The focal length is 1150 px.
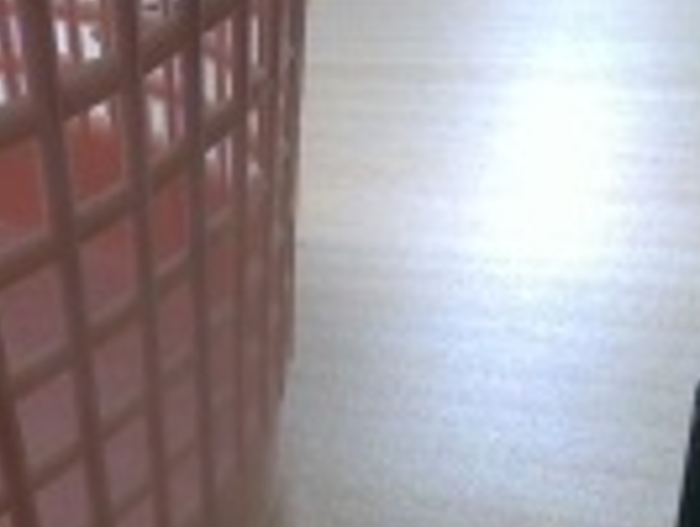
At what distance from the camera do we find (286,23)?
0.15 metres

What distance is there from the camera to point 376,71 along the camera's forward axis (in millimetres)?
370

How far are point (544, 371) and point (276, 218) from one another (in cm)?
9.0

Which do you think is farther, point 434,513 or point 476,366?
point 476,366

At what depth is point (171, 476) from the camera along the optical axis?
6.18 inches

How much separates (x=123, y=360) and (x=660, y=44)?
27.4cm

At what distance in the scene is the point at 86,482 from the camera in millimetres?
135

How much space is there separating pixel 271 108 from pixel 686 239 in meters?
0.15

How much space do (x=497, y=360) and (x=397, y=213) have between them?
0.211 feet

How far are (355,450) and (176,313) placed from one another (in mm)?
81

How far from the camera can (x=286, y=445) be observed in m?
0.22

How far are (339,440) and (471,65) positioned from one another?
17.7cm

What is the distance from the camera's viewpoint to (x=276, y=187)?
0.538 ft

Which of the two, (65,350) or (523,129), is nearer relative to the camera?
(65,350)

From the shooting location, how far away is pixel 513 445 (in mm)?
217

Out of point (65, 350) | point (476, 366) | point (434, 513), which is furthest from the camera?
point (476, 366)

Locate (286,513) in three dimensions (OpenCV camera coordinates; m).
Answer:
(-0.012, 0.045, 0.204)

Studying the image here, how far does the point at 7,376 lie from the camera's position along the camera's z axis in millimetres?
111

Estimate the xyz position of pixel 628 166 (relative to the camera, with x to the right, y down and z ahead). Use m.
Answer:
(0.070, -0.024, 0.305)

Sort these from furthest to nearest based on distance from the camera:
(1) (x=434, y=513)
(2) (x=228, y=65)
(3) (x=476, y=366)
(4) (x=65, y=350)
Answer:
(3) (x=476, y=366), (1) (x=434, y=513), (2) (x=228, y=65), (4) (x=65, y=350)

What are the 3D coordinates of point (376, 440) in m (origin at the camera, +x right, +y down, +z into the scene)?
(0.005, 0.034, 0.221)

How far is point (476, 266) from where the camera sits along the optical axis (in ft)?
0.89
